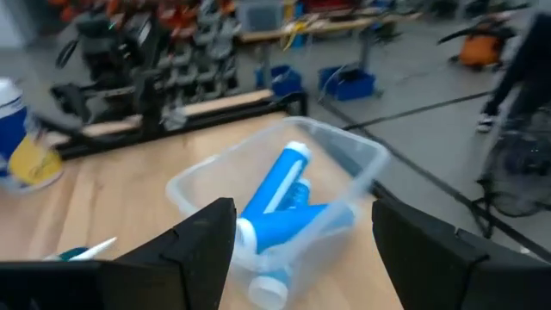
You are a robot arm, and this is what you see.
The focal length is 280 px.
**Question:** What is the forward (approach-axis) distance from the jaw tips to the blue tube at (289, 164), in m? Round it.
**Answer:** 0.31

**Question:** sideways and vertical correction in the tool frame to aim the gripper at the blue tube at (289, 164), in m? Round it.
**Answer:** right: 0.01, down: 0.11

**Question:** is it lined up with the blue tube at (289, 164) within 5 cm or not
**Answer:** no

